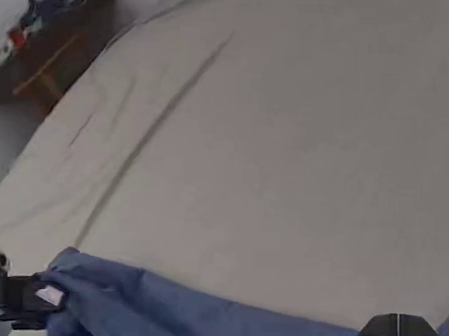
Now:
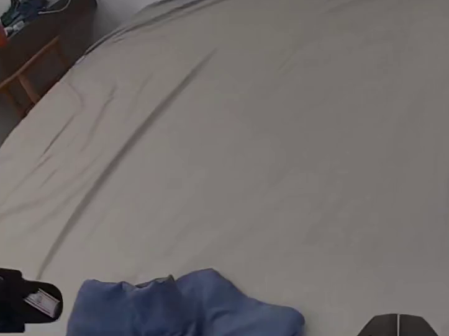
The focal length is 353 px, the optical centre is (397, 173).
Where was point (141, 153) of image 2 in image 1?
[162, 142]
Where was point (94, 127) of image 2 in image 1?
[117, 119]
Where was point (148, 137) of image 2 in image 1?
[169, 125]
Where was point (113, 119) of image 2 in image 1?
[135, 110]
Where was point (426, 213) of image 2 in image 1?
[446, 194]
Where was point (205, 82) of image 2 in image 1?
[223, 67]
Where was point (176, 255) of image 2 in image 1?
[195, 243]
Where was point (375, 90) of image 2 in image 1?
[394, 67]
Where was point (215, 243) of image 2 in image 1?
[233, 230]
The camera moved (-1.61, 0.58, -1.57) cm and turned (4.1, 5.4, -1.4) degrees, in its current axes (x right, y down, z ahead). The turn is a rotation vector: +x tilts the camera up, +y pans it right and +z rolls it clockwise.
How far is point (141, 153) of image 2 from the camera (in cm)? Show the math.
In image 1: (162, 142)
Lens distortion: too large to triangulate
Depth ~ 50.4 cm
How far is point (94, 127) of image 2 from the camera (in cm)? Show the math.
In image 1: (117, 119)
Lens distortion: too large to triangulate
Depth ~ 58.5 cm
